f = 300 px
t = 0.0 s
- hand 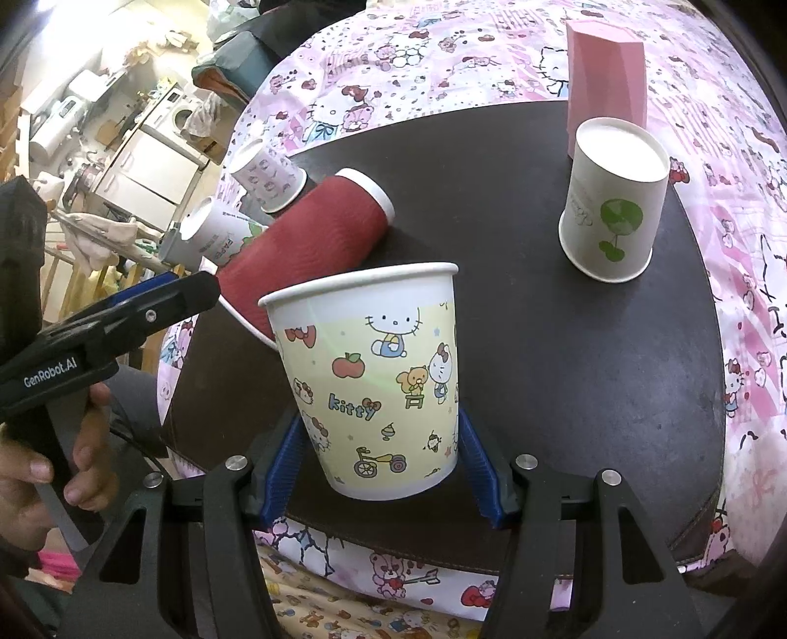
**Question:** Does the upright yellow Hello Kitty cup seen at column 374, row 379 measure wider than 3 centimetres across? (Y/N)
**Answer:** Y

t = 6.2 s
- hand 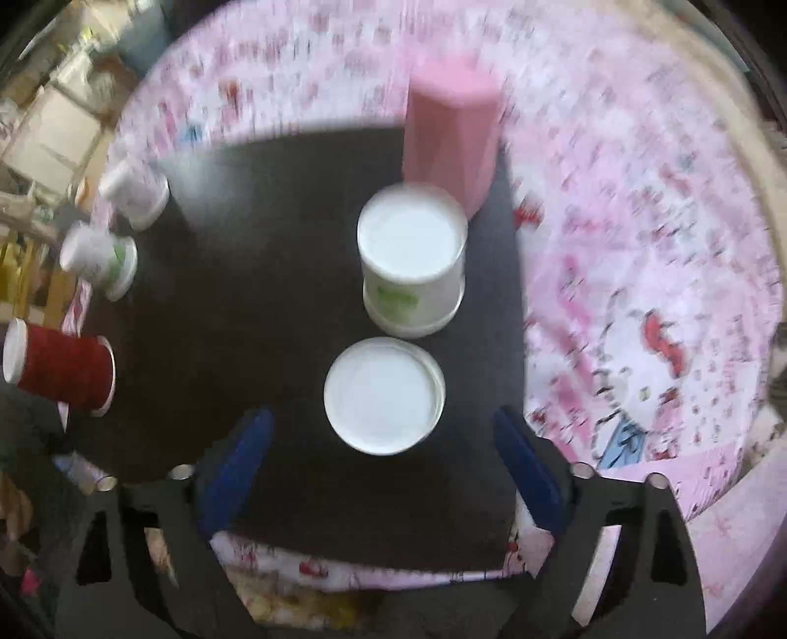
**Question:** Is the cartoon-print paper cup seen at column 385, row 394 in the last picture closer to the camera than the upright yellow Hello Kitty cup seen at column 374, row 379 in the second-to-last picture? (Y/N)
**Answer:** N

